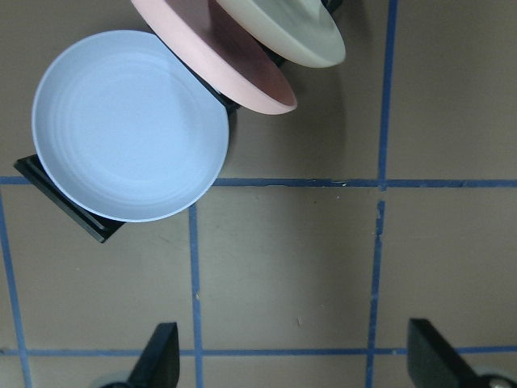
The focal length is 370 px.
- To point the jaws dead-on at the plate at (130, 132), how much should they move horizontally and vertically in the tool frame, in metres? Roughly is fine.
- Go 0.17 m to the left and 0.10 m up.
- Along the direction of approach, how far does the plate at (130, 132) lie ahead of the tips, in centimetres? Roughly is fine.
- 28 cm from the fingertips.
